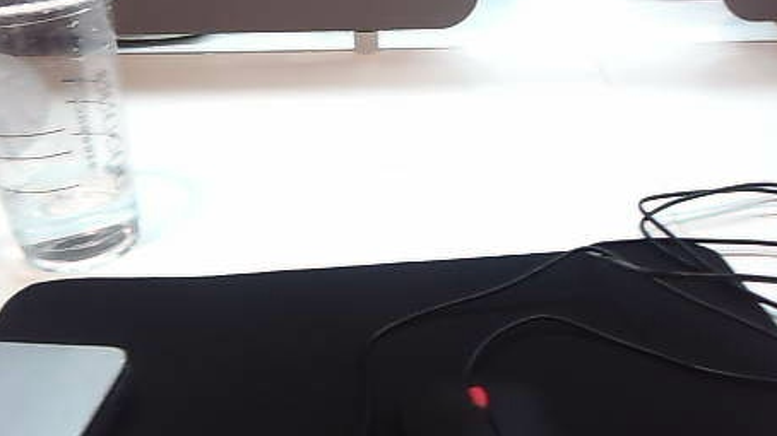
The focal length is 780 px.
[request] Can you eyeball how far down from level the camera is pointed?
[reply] 30 degrees
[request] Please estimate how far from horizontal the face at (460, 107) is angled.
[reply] 0 degrees
